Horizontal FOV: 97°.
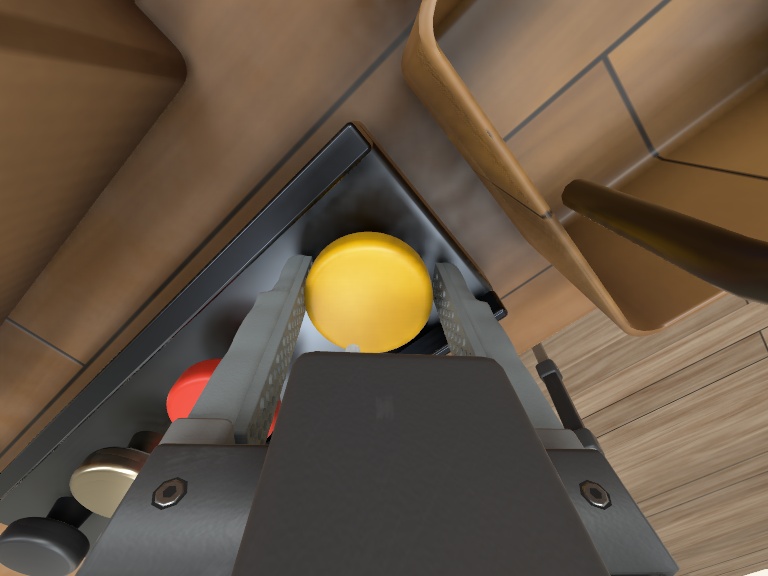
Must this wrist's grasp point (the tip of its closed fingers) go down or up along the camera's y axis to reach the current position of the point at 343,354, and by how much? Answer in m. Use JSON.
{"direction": "down", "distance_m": 0.016}

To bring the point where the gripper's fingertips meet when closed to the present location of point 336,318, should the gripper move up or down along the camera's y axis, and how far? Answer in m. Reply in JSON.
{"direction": "down", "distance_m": 0.019}

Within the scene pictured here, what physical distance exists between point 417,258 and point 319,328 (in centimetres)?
5.1

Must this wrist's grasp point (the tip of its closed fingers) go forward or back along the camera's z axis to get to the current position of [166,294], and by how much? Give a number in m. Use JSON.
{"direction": "forward", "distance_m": 0.039}

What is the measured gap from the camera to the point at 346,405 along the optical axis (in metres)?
0.041

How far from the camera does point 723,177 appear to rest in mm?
133

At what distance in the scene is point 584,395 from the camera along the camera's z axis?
4.275ft

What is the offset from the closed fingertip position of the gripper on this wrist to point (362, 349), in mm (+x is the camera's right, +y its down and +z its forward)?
(-4, 34, -18)

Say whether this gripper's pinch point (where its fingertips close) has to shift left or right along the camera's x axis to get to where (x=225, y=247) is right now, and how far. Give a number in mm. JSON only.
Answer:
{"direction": "left", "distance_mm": 62}

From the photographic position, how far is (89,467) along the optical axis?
7.52 inches

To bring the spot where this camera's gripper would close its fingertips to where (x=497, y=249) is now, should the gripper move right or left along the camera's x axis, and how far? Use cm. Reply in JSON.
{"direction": "right", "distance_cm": 6.9}

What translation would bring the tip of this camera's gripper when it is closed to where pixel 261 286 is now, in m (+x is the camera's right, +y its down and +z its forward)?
(-0.058, 0.006, 0.008)

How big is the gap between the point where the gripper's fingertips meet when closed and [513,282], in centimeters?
9.0

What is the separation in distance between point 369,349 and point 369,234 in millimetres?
51

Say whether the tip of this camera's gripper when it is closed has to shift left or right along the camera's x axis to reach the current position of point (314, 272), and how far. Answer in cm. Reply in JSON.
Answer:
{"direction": "left", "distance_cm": 2.2}

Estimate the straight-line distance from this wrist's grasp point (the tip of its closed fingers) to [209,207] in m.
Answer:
0.096

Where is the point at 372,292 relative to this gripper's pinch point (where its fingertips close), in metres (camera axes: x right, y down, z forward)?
(0.001, 0.008, -0.031)

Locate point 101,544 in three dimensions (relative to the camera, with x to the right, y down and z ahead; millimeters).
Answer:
(-37, 34, 45)

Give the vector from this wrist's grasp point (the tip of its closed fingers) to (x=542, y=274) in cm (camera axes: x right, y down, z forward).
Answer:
(9.8, -0.1, 3.3)

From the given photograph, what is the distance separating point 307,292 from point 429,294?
49mm
